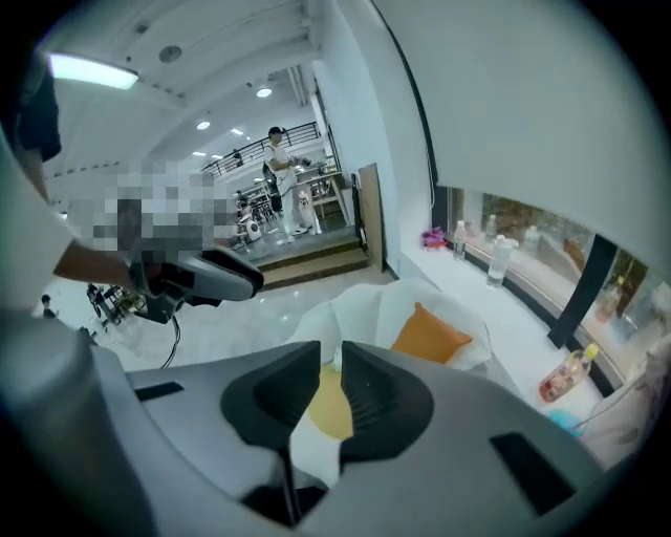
the orange rectangular fabric cushion at <430, 337> distance to camera - 41.0 centimeters
the spot at pixel <326, 251> camera depth - 203.5 centimeters
lens-to-spot at pixel <363, 246> distance - 205.1 centimeters
the orange rectangular fabric cushion at <430, 337> to the spot at pixel <245, 271> straight line - 50.5 centimeters
the spot at pixel <326, 251> to the spot at pixel <419, 195> dist - 133.2 centimeters
depth at the spot at pixel <261, 295> - 189.1 centimeters
the spot at pixel <245, 271> or the spot at pixel <457, 366> farther away - the spot at pixel <457, 366>
